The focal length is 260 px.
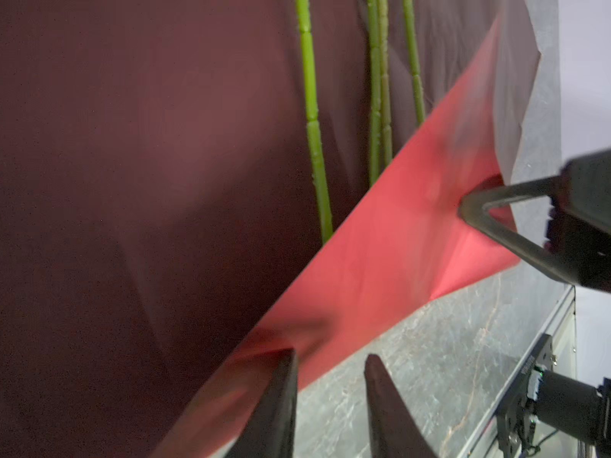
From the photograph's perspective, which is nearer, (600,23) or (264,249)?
(264,249)

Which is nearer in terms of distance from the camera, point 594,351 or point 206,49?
point 206,49

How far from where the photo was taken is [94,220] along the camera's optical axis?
0.292 feet

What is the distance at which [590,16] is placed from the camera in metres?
0.376

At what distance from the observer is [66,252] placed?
86 mm

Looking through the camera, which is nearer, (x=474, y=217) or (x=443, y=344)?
(x=474, y=217)

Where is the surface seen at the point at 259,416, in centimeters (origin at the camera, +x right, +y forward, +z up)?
(-1.1, 6.7, -4.5)

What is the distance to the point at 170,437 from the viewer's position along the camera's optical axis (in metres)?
0.102

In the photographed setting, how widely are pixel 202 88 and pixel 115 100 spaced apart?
0.095 ft

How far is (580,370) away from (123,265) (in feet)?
2.812

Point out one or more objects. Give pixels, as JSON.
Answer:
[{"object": "green stems", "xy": [313, 119]}]

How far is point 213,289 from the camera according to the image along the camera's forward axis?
110mm

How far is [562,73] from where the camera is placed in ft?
1.354

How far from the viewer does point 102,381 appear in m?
0.092

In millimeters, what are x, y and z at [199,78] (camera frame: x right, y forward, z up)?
(-41, 102, 55)

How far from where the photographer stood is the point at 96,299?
0.297 ft

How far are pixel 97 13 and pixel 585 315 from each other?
816 mm
